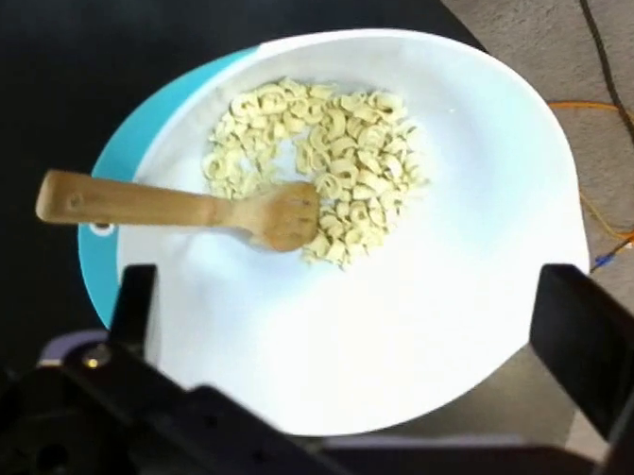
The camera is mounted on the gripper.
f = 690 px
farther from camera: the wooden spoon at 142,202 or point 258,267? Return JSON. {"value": "point 258,267"}
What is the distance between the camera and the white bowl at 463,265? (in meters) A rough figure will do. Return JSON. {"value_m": 0.54}
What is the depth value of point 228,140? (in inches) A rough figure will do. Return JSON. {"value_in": 21}
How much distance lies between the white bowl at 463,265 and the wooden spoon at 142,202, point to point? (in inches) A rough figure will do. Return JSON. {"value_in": 10}
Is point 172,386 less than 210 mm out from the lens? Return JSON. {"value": true}
